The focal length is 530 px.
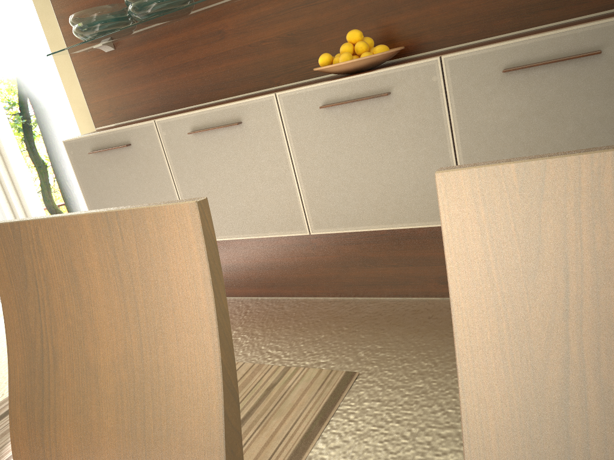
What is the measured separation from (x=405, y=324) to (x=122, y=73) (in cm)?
186

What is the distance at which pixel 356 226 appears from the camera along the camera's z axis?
202cm

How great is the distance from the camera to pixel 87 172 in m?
2.58

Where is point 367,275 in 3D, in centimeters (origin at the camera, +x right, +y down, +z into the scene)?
(28, 22, 249)

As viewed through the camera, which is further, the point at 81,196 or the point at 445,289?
the point at 81,196

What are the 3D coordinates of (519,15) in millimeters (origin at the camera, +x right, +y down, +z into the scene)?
(730, -739, 1827)

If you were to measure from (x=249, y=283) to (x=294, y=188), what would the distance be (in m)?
0.92

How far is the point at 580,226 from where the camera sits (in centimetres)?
36

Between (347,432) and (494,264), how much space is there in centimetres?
143

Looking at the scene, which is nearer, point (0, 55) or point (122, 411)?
point (122, 411)

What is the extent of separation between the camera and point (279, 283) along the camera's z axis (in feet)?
9.02

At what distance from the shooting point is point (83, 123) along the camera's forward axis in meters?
3.01

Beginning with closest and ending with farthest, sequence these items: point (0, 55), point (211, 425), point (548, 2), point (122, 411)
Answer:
point (211, 425), point (122, 411), point (548, 2), point (0, 55)

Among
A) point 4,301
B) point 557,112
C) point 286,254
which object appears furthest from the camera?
point 286,254

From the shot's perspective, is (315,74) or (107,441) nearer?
(107,441)

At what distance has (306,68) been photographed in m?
2.25

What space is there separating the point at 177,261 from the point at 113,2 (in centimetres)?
246

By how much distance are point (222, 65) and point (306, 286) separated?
1.13 m

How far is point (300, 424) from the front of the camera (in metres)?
1.77

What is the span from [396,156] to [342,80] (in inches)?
12.7

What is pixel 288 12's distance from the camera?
219 centimetres

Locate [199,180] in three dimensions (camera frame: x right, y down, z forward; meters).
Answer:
(-0.46, -0.21, 2.28)

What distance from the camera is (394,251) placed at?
2.38m
